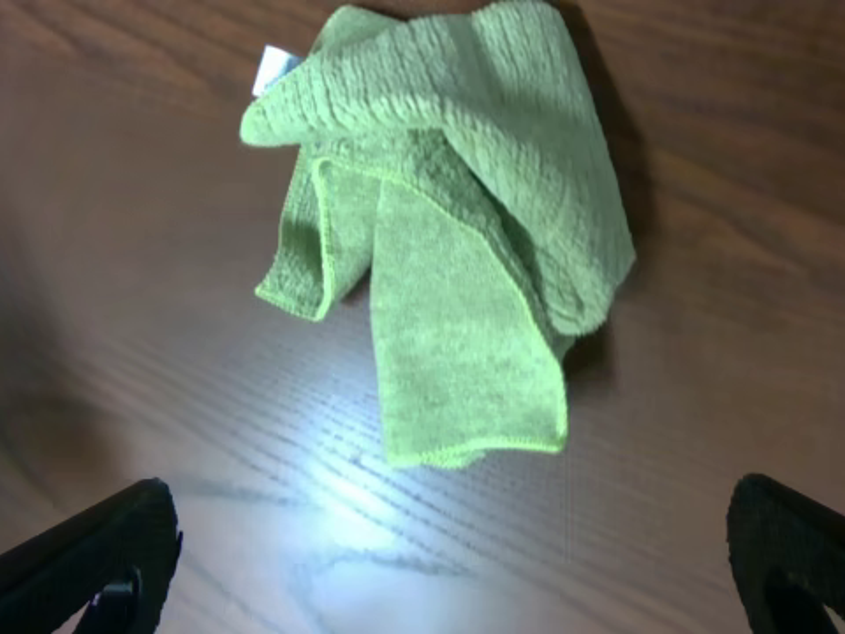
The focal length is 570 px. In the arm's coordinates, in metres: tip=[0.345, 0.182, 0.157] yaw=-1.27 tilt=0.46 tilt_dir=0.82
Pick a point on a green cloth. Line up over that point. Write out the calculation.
Green cloth: at (456, 191)
Going straight down, the gripper lands at: (523, 395)
Error right in the picture ≈ -0.022 m
Error up in the picture ≈ 0.076 m
Picture right, in the arm's axes = (cos(yaw), sin(yaw)) = (cos(-1.27), sin(-1.27)) = (0.296, -0.955)
Picture up, in the arm's axes = (-sin(yaw), cos(yaw)) = (0.955, 0.296)
Move = error right × picture right + error up × picture up = -0.022 × (0.296, -0.955) + 0.076 × (0.955, 0.296) = (0.066, 0.044) m
Goal = tip + move = (0.345, 0.182) + (0.066, 0.044) = (0.411, 0.226) m
Distance to move = √(0.066² + 0.044²) = 0.079 m
Lined up to begin with (within 0.02 m)? 0.079 ≥ 0.02, so no
